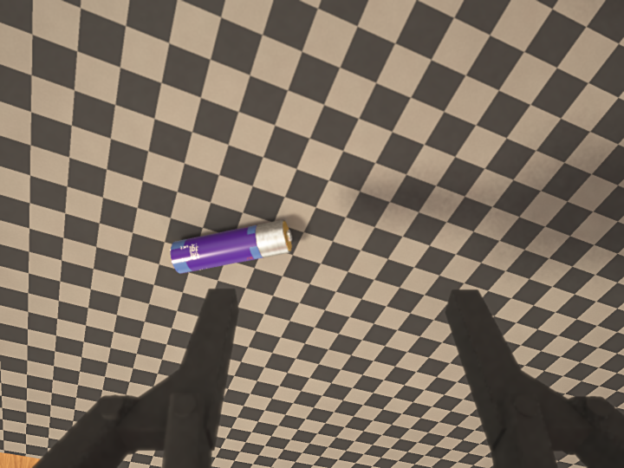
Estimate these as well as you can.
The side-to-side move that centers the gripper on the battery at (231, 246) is 4.2 cm to the left.
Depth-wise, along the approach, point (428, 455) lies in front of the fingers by 5.9 cm.
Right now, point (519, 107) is 10.0 cm from the gripper tips.
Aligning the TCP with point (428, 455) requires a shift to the right.
